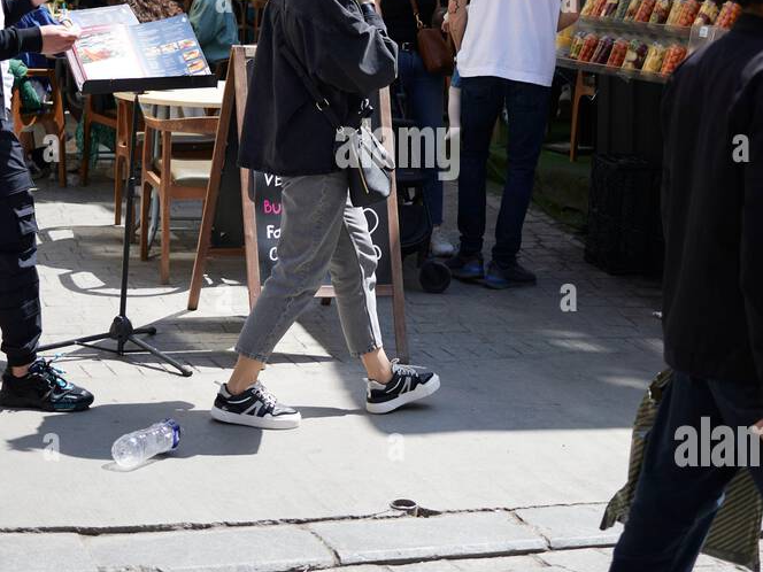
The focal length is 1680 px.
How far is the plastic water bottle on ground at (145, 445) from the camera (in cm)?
583.2
